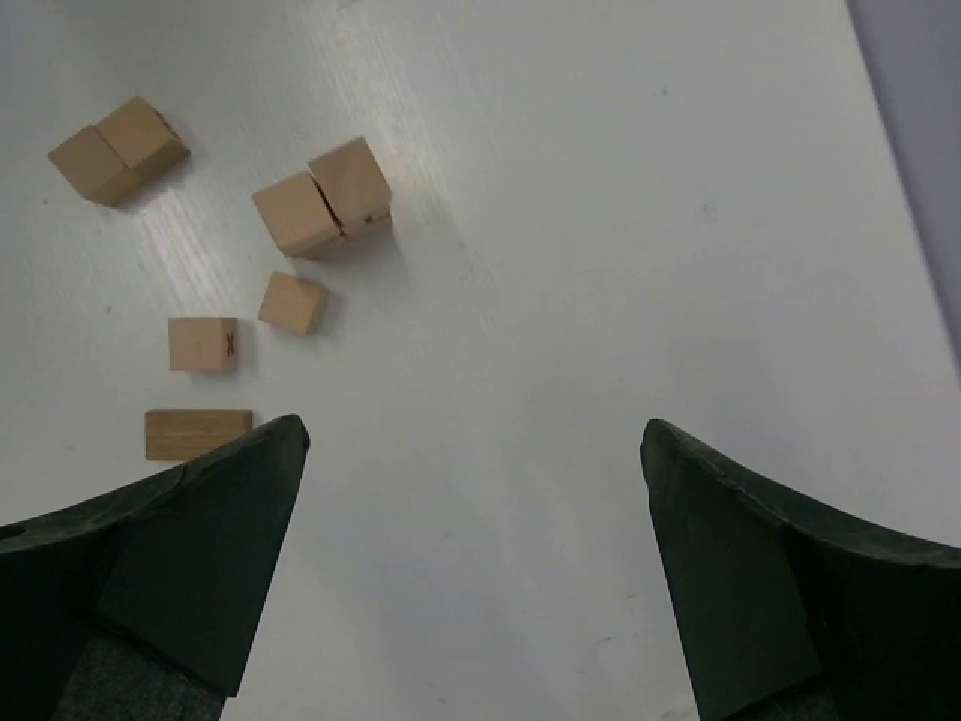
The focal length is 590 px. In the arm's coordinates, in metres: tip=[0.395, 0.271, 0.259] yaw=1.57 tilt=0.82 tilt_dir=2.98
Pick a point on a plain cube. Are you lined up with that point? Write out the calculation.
Plain cube: at (292, 307)
Where the gripper would land if it went straight down: (429, 361)
Gap right in the picture ~ -0.081 m
Gap up in the picture ~ 0.036 m
Picture right, in the arm's axes = (cos(yaw), sin(yaw)) = (cos(1.57), sin(1.57)) = (0.001, 1.000)
Picture up, in the arm's axes = (-sin(yaw), cos(yaw)) = (-1.000, 0.001)
Move = gap right * picture right + gap up * picture up = -0.081 * (0.001, 1.000) + 0.036 * (-1.000, 0.001) = (-0.036, -0.081) m
New position = tip + move = (0.395, 0.271) + (-0.036, -0.081) = (0.359, 0.190) m
Length of the move = sqrt((-0.036)**2 + (-0.081)**2) = 0.089 m
Lined up (within 0.02 m)? 0.089 >= 0.02, so no
